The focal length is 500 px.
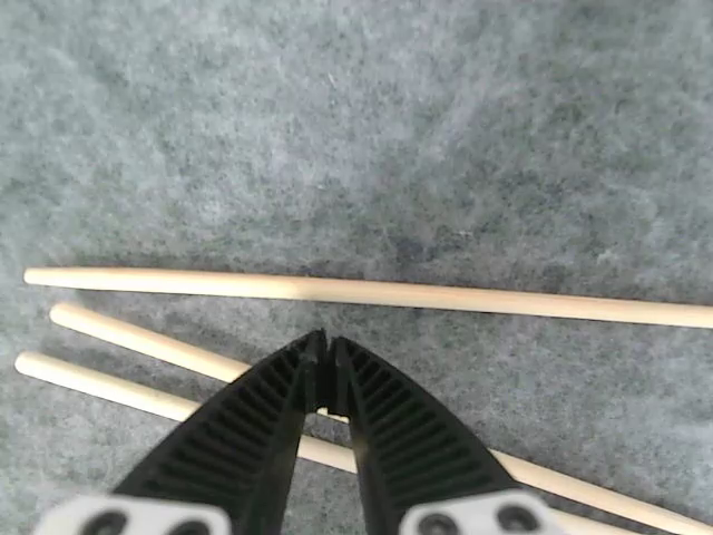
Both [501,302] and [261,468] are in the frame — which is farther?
[501,302]

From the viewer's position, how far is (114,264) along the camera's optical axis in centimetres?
12.3

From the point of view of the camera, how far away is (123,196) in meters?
0.120

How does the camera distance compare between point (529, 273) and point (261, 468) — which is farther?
point (529, 273)

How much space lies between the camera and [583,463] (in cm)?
13.9

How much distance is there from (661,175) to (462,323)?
0.197ft

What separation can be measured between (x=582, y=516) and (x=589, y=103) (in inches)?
4.41

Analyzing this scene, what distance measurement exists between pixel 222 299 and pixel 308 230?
0.090ft

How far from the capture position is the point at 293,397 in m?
0.099

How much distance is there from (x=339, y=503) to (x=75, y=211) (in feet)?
0.332

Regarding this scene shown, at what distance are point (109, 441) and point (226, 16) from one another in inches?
4.32

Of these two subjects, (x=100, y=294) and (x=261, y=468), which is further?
(x=100, y=294)

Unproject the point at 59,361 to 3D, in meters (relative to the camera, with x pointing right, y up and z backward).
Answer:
(-0.077, -0.024, -0.126)

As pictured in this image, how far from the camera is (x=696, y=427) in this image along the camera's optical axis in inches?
5.43

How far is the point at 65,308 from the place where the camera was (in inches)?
4.72

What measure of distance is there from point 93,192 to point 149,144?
1.8 centimetres

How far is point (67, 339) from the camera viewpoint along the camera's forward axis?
4.96 inches

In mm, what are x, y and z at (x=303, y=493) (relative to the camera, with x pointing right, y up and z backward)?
(-17, -61, -138)

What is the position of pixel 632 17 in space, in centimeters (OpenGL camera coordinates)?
(6.0, 5.7, -11.5)

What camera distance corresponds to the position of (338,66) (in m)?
0.116

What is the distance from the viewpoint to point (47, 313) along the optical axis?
0.124 metres
